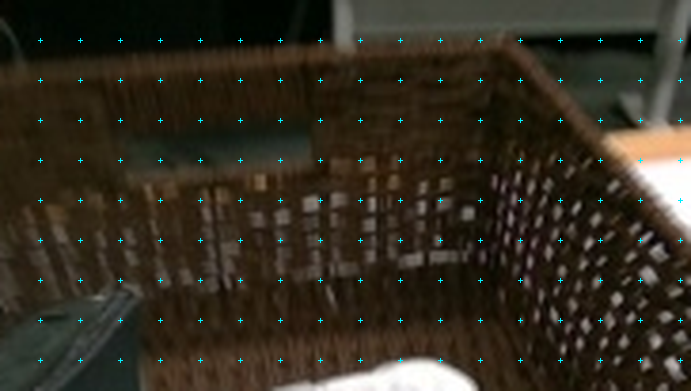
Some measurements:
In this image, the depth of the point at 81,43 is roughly 1729 millimeters.
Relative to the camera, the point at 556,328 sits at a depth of 318 millimeters.
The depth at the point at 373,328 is 368 millimeters.
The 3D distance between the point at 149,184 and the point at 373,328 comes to 115 millimeters.
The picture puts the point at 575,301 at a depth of 299 millimeters.
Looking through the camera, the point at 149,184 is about 351 millimeters away.
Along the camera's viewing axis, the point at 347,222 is 380 millimeters out.
